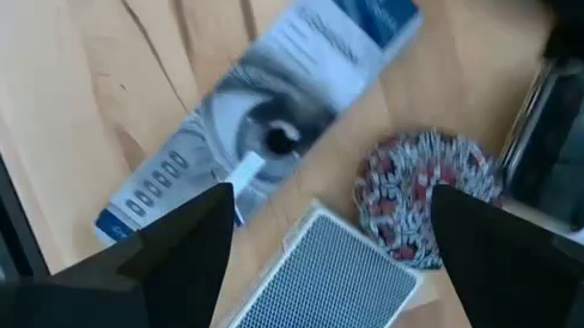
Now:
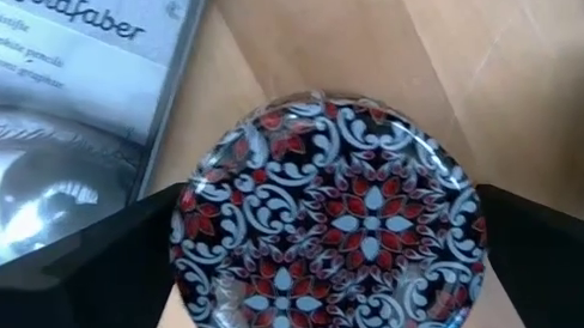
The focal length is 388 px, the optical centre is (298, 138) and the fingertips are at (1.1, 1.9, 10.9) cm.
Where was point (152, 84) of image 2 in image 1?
[356, 89]
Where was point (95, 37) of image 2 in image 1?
[338, 55]
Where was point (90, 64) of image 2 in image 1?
[330, 69]
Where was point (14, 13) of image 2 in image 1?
[305, 30]
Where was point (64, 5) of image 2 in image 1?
[330, 35]
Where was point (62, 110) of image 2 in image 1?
[305, 87]
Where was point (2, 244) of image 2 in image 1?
[233, 145]
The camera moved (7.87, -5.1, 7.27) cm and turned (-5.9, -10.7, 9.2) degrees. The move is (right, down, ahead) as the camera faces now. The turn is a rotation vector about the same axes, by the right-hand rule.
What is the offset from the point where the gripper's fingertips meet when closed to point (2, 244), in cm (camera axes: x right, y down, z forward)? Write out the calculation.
Same point in image 1: (233, 145)
Lens distortion: small
Without the rotation = (233, 145) rotated by (5.9, 10.7, -9.2) degrees = (304, 110)
Shift in x = 304 - 2 = 302 px
Pixels from centre = 304 - 298 = 6 px
Depth = (focal length × move right - pixels from centre × move ahead) / shift = (388 × 7.87 - 6 × 7.27) / 302 = (3053.56 - 43.62) / 302 = 3009.94 / 302 = 10.0 cm
Right of the camera = (x - centre x) × depth / focal length = (2 - 298) × 10.0 / 388 = -7.6 cm
Down from the camera = (y - centre y) × depth / focal length = (244 - 138) × 10.0 / 388 = 2.7 cm
From the fingertips = (right, down, depth) - fingertips = (-7.6, 2.7, 10.0) - (1.1, 1.9, 10.9) = (-8.7, 0.8, -0.9) cm
Between the fingers? no
